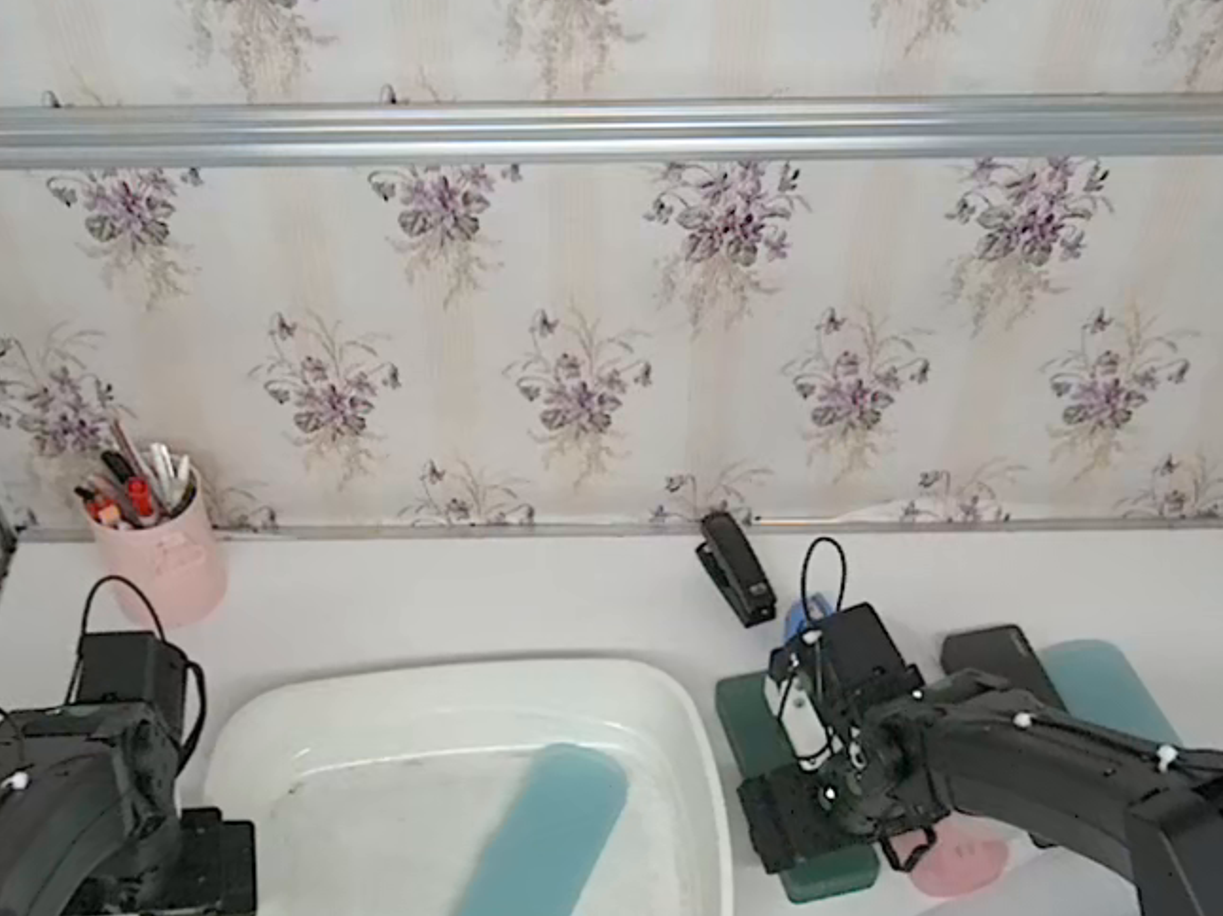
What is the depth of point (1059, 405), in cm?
119.1
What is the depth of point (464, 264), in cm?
107.9
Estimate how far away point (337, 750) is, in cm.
105.4
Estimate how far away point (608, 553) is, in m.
1.23
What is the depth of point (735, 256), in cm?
107.7
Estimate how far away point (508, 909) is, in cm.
99.3
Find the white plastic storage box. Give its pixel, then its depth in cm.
(379, 784), 106.0 cm
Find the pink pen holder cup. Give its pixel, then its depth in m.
(180, 557), 1.099 m
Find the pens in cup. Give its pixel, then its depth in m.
(122, 500), 1.073 m
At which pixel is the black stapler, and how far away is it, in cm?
(733, 566), 116.3 cm
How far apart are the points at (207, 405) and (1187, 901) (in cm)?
89.8
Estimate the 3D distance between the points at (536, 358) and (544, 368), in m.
0.01
